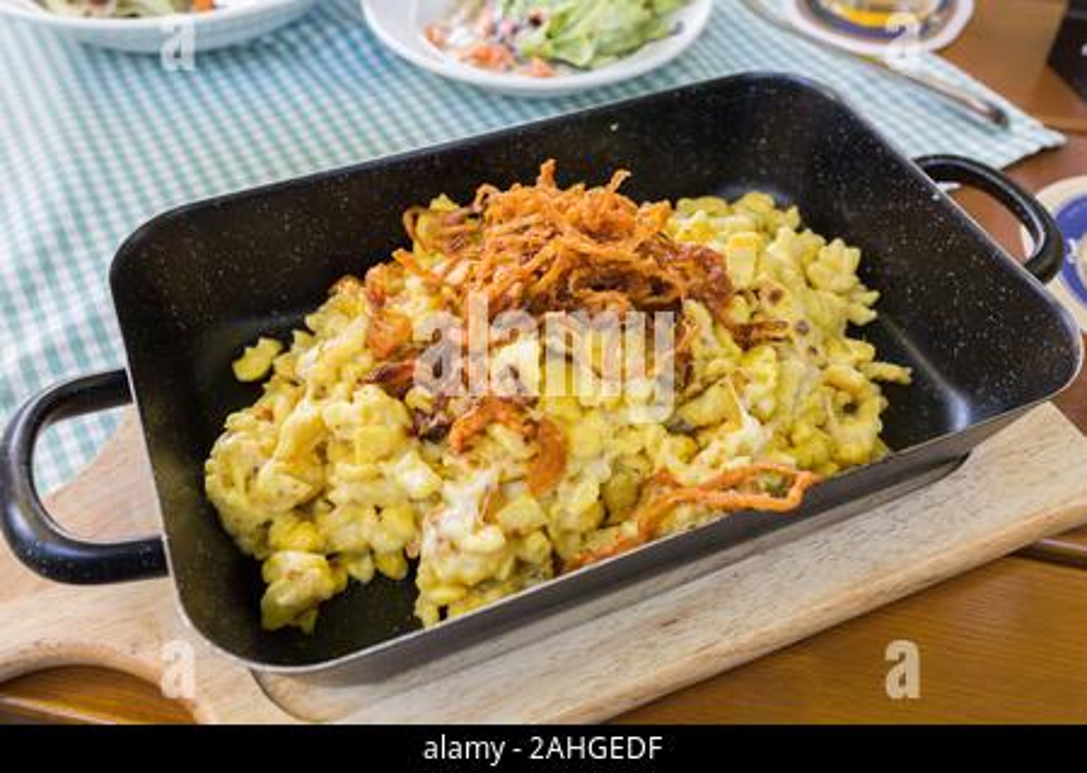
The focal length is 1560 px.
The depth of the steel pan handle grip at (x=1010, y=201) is 24.3 inches.
